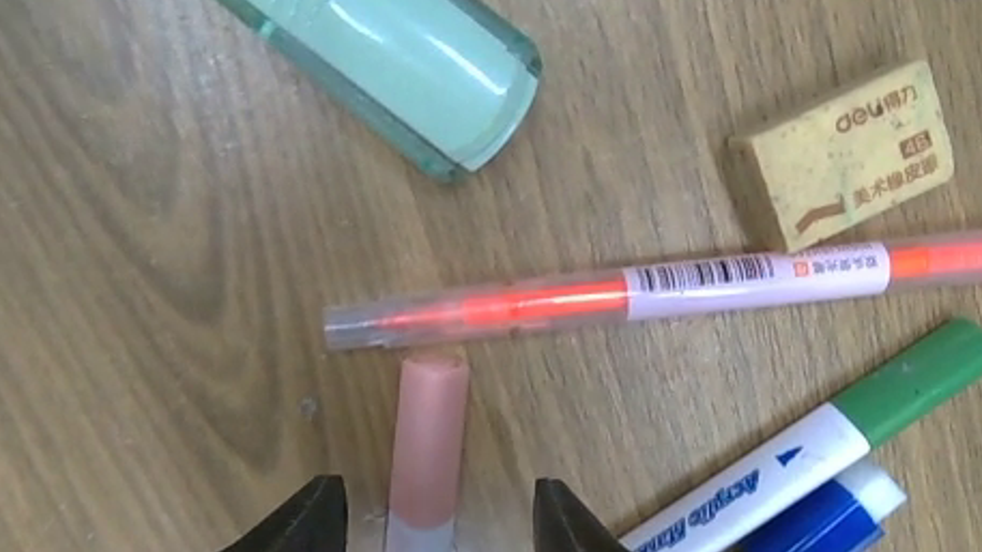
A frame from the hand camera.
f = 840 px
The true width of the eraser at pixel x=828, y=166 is 0.02 m.
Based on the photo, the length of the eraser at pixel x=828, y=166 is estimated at 0.03 m.
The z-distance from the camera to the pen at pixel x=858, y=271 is 0.15 m.
